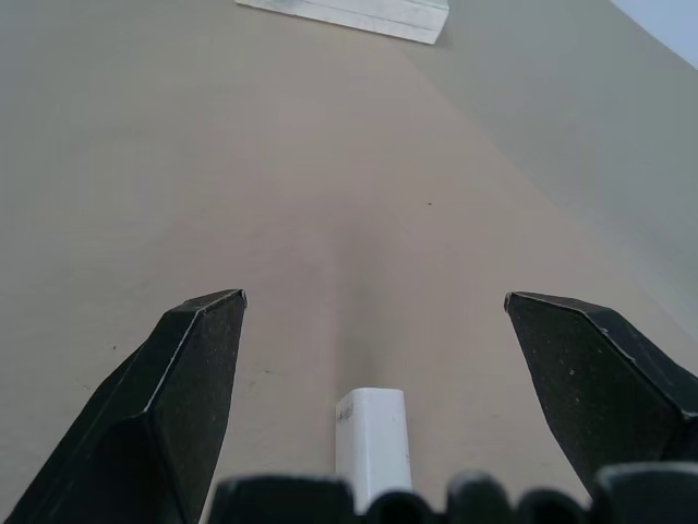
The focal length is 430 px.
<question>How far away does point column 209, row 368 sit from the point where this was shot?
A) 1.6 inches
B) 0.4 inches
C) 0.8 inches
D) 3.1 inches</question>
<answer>D</answer>
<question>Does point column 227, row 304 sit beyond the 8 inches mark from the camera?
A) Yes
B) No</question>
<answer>B</answer>
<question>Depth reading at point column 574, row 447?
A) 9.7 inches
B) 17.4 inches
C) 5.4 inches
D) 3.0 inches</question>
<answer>D</answer>
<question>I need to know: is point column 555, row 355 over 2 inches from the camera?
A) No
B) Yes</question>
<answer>B</answer>
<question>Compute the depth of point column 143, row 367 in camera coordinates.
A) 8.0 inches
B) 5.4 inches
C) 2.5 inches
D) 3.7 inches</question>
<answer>C</answer>
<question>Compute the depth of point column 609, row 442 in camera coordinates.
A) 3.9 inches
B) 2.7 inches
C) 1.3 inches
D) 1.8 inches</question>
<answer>B</answer>
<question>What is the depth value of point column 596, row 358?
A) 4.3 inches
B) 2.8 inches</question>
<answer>B</answer>
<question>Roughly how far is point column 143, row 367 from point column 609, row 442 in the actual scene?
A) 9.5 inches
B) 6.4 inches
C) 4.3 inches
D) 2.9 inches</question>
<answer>D</answer>
